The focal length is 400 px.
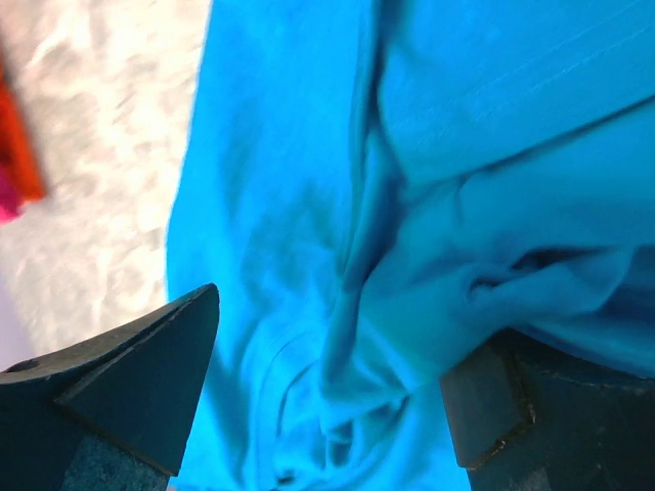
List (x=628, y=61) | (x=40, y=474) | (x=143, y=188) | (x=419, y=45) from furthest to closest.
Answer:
(x=143, y=188) > (x=419, y=45) > (x=628, y=61) > (x=40, y=474)

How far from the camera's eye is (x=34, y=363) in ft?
0.253

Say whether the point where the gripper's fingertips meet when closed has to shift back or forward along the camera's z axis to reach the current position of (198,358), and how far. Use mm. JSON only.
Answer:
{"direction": "back", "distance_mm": 23}

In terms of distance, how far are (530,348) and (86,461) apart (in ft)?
0.296

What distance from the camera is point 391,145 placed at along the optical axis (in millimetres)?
126

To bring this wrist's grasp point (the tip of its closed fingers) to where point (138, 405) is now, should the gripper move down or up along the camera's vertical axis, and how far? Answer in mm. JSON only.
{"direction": "down", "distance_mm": 18}

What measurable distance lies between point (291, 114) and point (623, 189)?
0.109 m

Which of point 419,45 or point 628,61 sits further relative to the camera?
point 419,45

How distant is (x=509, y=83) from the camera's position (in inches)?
3.99

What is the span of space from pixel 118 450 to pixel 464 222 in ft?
0.326

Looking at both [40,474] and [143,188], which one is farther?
[143,188]

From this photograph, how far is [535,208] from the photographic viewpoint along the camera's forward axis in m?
0.104

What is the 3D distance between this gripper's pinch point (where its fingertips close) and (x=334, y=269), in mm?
18

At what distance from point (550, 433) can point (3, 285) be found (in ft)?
2.084

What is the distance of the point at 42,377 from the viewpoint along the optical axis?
0.063m

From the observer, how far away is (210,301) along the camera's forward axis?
140 mm

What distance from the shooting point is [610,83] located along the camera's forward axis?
90mm

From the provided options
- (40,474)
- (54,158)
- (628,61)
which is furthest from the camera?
(54,158)

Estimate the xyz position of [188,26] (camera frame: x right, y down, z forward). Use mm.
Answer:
(-62, -93, 170)

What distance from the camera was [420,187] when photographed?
0.126 meters

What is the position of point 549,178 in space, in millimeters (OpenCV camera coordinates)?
(54, -16, 101)

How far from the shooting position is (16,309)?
0.515 meters

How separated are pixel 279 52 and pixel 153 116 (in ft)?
0.316

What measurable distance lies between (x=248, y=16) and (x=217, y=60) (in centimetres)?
2.3

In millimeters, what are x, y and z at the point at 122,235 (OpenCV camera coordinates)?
(-147, -5, 275)

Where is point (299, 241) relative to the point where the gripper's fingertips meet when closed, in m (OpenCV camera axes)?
(-0.010, -0.019, 0.021)
